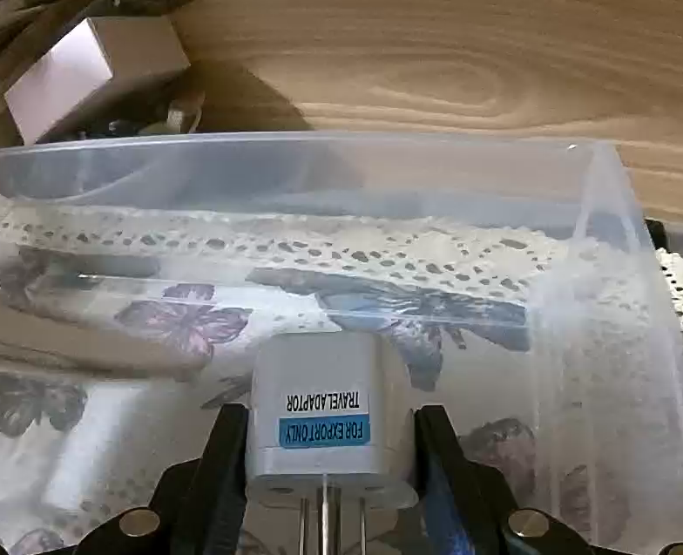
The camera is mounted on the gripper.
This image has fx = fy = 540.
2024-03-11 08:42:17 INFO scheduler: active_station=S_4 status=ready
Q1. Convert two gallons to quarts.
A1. 8 quarts

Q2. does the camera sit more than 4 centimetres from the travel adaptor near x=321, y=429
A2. yep

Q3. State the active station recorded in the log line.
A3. S_4

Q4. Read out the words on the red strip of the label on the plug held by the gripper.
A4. The strip is blue; it says "FOR EXPORT ONLY".

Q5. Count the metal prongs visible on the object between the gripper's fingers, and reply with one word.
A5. Three

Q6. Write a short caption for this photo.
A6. A gripper holds a white plug adaptor over a clear plastic bin on a lacy floral cloth.

